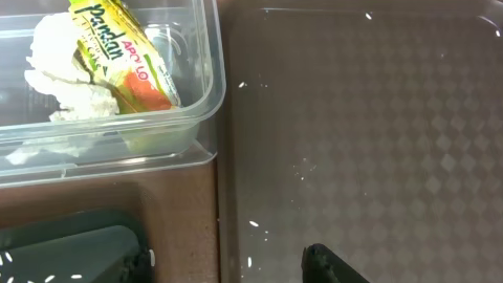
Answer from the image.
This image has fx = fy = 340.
### Which half of the picture (left or right) would you mask so that the snack wrapper disappears?
left

### Splitting the photo down the middle, which half would be wrong to throw away if the snack wrapper is needed, left or right?
left

### Which thirds line could the dark brown tray at (391, 113) reach without crossing the centre of the frame: right or left?
right

